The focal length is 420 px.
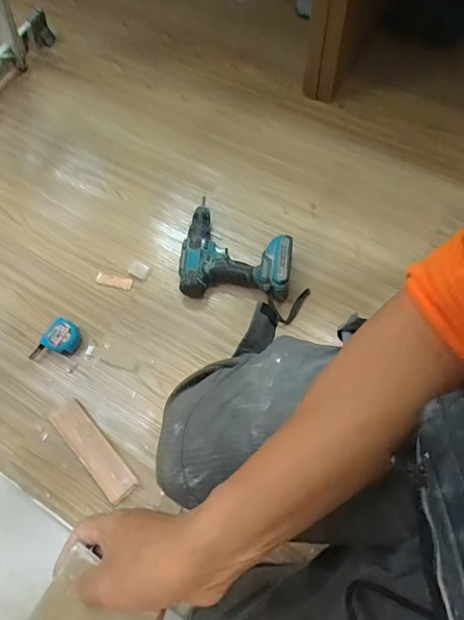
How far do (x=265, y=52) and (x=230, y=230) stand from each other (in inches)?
20.41

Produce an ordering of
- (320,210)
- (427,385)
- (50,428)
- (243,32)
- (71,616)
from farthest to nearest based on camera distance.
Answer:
(243,32) > (320,210) > (50,428) > (71,616) > (427,385)

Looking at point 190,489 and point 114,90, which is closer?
point 190,489

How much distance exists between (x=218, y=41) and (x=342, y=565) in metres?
1.166

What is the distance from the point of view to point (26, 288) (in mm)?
851

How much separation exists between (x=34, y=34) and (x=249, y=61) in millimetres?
561

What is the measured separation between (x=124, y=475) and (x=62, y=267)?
43.1 cm

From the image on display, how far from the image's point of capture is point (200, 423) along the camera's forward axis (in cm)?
36.0

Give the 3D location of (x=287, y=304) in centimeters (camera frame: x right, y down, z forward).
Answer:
(10.6, -1.1, 80.6)

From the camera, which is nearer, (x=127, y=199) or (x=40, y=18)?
(x=127, y=199)

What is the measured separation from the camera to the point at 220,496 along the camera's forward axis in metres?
0.283

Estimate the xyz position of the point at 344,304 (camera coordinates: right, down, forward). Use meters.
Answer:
(0.217, -0.010, 0.813)

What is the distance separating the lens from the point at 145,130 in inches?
39.64

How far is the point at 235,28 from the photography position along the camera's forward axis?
101.6 cm

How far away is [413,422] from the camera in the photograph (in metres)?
0.276

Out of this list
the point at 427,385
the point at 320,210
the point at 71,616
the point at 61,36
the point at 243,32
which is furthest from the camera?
the point at 61,36

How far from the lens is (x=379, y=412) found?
0.892ft

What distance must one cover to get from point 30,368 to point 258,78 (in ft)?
2.680

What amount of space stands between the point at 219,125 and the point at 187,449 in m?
0.861

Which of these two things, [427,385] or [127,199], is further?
[127,199]

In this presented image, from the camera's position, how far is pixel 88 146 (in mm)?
989

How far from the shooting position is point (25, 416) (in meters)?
0.754

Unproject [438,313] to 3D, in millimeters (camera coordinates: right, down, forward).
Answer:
(130, 2, 265)
